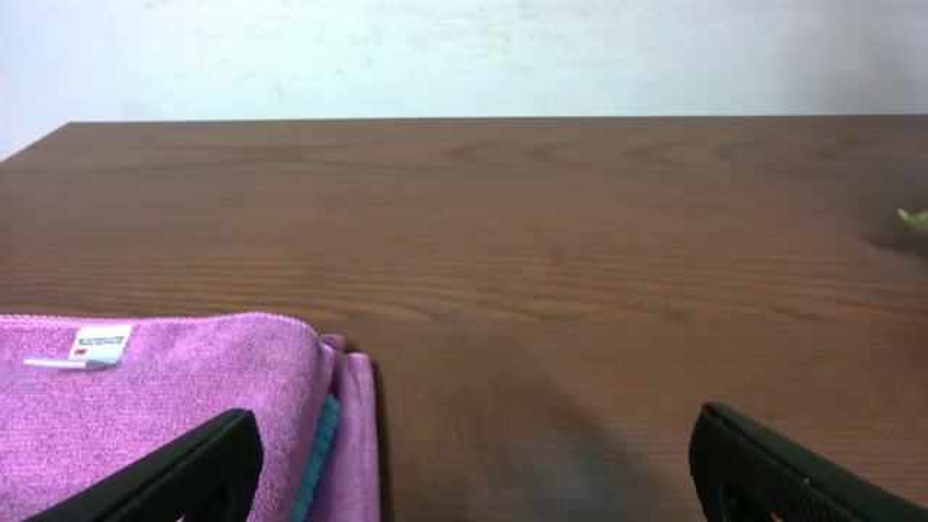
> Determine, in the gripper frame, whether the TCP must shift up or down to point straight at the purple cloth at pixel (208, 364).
Down.
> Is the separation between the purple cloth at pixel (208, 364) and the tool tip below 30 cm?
Yes.
